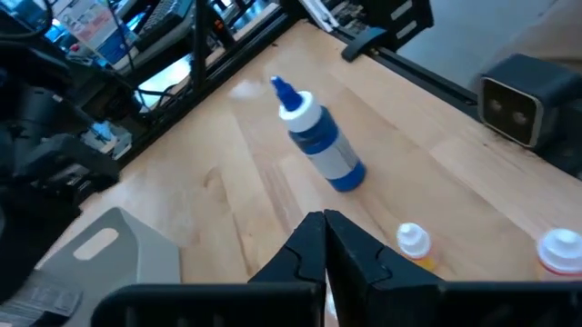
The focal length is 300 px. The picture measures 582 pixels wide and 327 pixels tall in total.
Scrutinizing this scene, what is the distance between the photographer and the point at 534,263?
0.537ft

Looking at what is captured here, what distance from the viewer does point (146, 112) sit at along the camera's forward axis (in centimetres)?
56.2

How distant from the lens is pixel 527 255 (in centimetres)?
16.7

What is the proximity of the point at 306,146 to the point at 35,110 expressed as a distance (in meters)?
0.263

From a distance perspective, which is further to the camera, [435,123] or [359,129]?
[359,129]

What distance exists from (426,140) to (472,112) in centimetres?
4.1

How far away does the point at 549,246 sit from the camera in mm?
137

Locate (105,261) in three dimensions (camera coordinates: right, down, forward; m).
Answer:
(-0.219, 0.110, 0.341)

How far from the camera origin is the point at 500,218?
185 mm

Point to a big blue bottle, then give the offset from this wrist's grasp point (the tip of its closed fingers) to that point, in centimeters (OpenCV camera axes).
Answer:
[320, 149], offset (1.0, -3.2, 10.6)

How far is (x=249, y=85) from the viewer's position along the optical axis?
18.90 inches

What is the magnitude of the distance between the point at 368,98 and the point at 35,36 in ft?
1.167

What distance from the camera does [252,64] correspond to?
0.523 m

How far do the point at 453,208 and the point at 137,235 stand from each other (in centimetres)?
27.6

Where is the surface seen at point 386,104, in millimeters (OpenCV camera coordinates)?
(93, -62, 293)

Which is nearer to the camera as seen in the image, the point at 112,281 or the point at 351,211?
the point at 351,211

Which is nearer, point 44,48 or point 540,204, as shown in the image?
point 540,204

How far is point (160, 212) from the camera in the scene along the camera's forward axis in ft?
1.337
